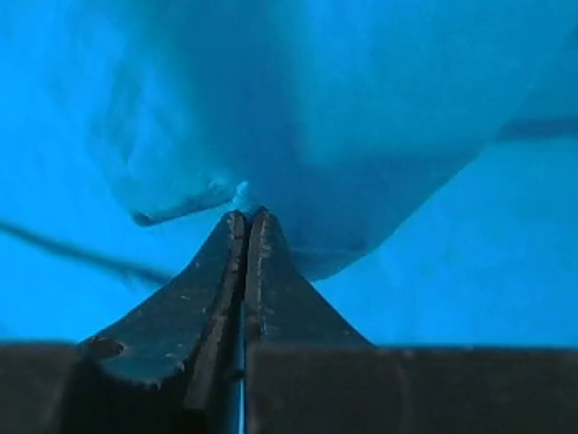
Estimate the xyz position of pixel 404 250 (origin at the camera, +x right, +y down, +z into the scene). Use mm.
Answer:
(45, 12, 259)

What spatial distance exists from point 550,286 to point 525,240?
2.0 centimetres

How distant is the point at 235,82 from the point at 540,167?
0.113m

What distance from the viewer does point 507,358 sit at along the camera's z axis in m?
0.034

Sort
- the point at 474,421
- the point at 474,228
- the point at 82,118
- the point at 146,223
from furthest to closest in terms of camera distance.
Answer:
the point at 146,223
the point at 82,118
the point at 474,228
the point at 474,421

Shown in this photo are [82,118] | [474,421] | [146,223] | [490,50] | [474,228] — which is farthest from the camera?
[146,223]

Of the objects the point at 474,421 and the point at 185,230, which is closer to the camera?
the point at 474,421

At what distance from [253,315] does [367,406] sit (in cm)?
5.7

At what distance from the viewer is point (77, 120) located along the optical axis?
0.282 m

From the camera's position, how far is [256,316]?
3.48 inches

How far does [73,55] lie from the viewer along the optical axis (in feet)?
0.861

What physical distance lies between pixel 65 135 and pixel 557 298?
0.732ft

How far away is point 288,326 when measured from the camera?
0.085 metres

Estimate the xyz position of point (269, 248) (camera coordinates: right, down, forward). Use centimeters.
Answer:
(-0.4, 0.5, 11.9)

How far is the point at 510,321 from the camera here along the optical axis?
25.3cm

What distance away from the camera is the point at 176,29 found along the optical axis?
0.795 feet

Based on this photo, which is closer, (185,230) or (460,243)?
(460,243)

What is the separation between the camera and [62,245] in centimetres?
34.2

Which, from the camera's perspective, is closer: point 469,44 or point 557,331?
point 469,44

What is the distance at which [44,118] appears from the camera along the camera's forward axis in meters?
0.306

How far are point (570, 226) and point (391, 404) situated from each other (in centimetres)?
21.3

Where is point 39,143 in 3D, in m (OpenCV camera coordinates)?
(-0.122, -0.036, 0.314)

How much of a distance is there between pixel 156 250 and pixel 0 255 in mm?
110
